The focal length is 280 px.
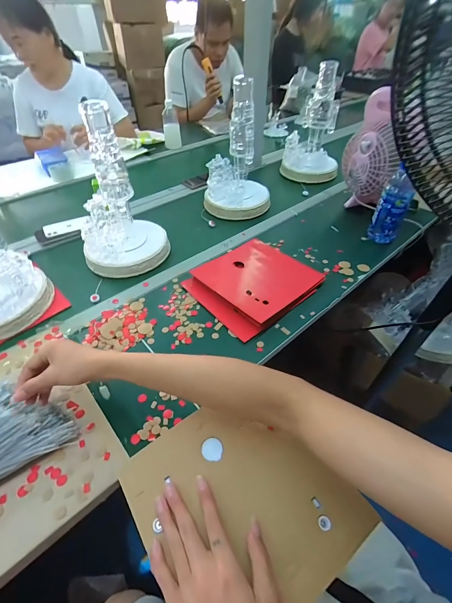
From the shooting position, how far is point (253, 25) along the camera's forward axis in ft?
2.91

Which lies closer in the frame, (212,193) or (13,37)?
(212,193)

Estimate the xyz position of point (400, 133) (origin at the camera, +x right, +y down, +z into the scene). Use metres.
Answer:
(0.228, -0.220, 0.371)

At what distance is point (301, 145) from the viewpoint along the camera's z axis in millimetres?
1094

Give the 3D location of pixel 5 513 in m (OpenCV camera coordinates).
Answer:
(-0.283, 0.272, 0.364)

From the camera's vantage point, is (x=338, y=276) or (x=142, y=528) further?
(x=338, y=276)

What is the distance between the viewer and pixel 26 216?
1132mm

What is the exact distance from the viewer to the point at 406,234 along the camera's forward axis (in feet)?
2.65

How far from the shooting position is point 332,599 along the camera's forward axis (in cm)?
40.2

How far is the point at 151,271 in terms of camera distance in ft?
2.36

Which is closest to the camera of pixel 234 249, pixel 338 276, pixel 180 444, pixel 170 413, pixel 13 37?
pixel 180 444

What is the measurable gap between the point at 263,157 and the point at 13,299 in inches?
41.30

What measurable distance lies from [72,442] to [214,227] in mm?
655

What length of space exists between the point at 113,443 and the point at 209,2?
1.83 meters

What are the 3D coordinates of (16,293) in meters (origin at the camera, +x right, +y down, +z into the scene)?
(-0.410, -0.016, 0.557)

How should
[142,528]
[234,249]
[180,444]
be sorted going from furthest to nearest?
[234,249] > [180,444] > [142,528]

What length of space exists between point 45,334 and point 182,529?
0.45 metres

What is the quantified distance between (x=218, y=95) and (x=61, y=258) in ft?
4.29

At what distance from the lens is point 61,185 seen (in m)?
1.10

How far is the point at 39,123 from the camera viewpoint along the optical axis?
126.0 cm

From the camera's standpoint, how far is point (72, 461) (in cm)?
40.6

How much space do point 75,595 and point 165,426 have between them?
78.5 cm
